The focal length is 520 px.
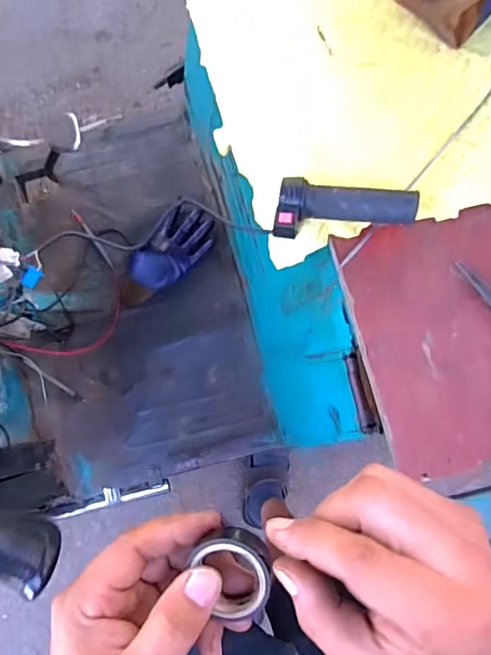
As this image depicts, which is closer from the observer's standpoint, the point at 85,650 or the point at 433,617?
the point at 433,617

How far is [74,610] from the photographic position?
23.7 cm

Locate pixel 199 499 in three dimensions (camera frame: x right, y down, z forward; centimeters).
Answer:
(-11.8, 43.6, 126.2)

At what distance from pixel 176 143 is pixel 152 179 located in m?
0.086

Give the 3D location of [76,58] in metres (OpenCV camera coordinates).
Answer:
(-0.461, -0.711, 1.457)

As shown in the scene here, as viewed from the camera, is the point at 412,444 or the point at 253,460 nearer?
the point at 412,444

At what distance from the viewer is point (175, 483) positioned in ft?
4.166

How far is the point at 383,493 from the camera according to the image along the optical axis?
234mm

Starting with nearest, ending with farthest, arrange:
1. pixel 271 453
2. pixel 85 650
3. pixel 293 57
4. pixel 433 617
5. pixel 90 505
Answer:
pixel 433 617
pixel 85 650
pixel 293 57
pixel 90 505
pixel 271 453

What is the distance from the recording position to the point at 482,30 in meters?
0.655

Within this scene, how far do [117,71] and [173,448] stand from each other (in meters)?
1.048

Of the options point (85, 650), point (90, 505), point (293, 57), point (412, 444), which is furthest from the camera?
point (90, 505)

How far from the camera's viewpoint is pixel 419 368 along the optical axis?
58.1 cm

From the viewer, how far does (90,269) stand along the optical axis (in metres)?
1.013

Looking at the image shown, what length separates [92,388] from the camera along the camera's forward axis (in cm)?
95.4

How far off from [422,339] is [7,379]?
2.296 feet

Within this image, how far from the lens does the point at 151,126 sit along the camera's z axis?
1.107 metres

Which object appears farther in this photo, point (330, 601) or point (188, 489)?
point (188, 489)

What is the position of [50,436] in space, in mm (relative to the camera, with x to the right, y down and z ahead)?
(-366, 205, 929)

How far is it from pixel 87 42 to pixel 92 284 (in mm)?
839

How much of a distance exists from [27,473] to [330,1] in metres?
0.775

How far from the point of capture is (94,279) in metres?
1.001

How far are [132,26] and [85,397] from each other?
1076mm
